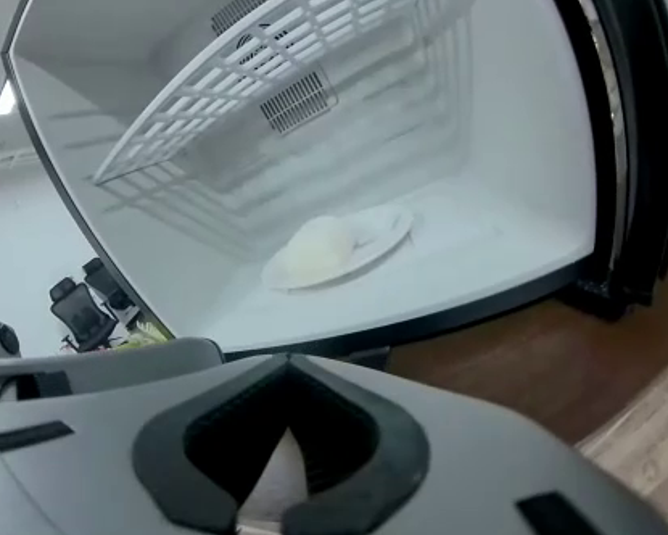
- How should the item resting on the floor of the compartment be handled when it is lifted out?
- The white plate should be kept level so that the pale, rounded item on it does not slide off.
- How far from the camera would you say the spot at pixel [406, 144] is?
- 29.1 centimetres.
- How far does the camera sit from the plate at [383, 236]?
- 23.9 centimetres.
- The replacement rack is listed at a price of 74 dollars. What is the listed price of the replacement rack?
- 74 dollars
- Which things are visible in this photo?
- A white plate with a pale, rounded item on it, a white rack, slotted vents, dark office chairs and part of a grey and black gripper are visible.
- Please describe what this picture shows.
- The picture shows a gripper in front of an open, white-lined compartment resembling a refrigerator, with a white rack above a white plate holding a pale, rounded item.
